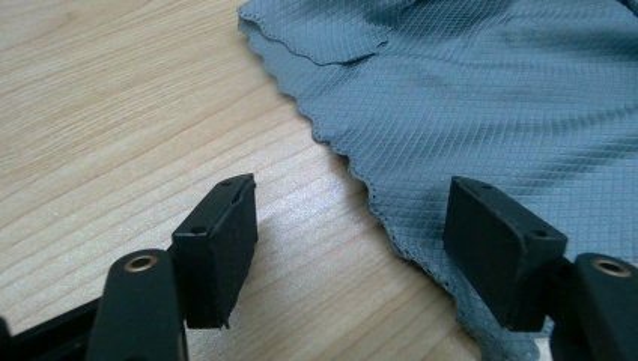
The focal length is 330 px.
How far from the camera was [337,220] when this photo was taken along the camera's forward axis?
4.36 inches

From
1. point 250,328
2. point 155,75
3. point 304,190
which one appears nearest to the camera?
point 250,328

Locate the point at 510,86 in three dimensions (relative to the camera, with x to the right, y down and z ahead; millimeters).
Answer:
(82, -41, 139)

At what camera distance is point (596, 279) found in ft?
0.183

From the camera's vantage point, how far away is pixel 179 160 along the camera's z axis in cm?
12.2

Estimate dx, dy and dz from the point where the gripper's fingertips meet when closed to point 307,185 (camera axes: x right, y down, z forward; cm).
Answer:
(-1.4, -0.6, 0.4)

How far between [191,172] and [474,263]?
0.317 ft

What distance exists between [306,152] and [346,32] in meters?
0.071

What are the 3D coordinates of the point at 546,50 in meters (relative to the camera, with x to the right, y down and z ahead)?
(0.107, -0.061, 0.152)

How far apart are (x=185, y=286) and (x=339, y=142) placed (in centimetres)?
6.9

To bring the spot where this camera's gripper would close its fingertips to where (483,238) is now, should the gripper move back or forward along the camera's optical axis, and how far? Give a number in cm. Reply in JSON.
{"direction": "back", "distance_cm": 3.9}

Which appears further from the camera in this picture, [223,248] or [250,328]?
[250,328]

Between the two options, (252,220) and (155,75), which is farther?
(155,75)

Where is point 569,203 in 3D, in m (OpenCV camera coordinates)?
(0.076, 0.007, 0.099)

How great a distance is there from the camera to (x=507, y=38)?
0.505ft

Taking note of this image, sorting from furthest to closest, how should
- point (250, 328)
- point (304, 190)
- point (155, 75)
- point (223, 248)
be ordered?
point (155, 75) > point (304, 190) > point (250, 328) > point (223, 248)

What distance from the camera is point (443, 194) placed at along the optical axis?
9.8 cm

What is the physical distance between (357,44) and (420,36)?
31 millimetres

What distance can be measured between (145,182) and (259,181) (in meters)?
0.041

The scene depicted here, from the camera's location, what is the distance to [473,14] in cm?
15.8

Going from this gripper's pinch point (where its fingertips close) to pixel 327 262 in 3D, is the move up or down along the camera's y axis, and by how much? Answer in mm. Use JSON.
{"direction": "down", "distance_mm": 18}

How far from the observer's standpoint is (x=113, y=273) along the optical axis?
0.061 m

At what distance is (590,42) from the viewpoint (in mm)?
150

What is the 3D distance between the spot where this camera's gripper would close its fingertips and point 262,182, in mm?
31

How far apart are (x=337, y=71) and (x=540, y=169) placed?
8.7 cm

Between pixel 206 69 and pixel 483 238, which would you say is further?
pixel 206 69

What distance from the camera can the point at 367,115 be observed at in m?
0.119
